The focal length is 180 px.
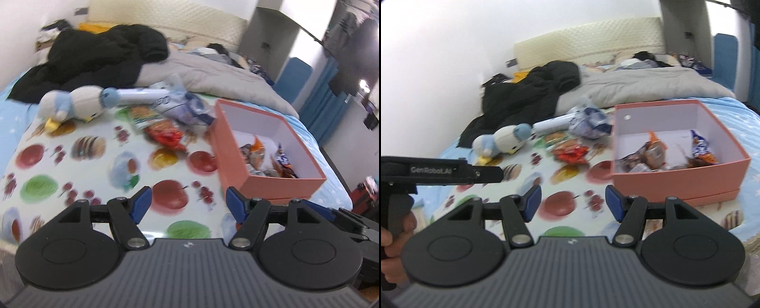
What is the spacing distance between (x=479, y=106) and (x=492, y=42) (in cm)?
94.6

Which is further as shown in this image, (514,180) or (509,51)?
(509,51)

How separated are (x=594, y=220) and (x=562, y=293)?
0.356 meters

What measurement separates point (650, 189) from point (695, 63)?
6.746 ft

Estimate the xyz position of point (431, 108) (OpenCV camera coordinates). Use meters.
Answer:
(-1.263, -0.343, 1.172)

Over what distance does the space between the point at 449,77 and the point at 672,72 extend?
199.2cm

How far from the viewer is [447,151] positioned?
901 mm

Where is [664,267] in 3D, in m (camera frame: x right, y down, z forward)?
(0.028, 0.037, 0.039)

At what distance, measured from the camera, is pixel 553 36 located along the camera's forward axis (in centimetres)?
177.5

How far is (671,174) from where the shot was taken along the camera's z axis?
270mm

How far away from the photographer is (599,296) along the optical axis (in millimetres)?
32

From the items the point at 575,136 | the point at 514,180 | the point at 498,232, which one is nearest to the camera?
the point at 498,232

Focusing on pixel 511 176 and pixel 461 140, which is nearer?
pixel 511 176

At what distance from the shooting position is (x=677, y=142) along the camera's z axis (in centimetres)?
51.1

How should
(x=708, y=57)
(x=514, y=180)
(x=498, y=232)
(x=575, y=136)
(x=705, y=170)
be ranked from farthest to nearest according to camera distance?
(x=708, y=57) > (x=575, y=136) > (x=514, y=180) > (x=498, y=232) > (x=705, y=170)

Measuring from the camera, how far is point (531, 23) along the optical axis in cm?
176.1

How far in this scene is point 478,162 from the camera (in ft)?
2.281

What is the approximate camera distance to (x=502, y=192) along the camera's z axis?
0.512 m

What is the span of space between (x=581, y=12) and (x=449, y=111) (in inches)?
72.04

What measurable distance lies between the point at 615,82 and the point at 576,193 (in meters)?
0.693

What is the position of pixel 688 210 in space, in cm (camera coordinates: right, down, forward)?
(5.7, 3.2, 7.0)

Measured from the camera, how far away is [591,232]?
339 mm

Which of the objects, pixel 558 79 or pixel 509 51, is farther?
pixel 509 51
